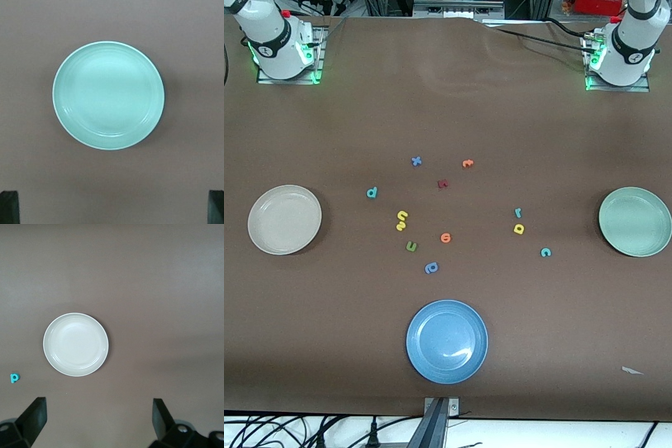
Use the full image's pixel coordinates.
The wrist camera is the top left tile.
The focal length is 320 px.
Input: Would you say the green plate @ (109, 95) is wider than 500 mm?
Output: nope
Input: How far is the green plate @ (109, 95) from where the picture was taken? Reply in plain English.
Output: Its depth is about 585 mm.
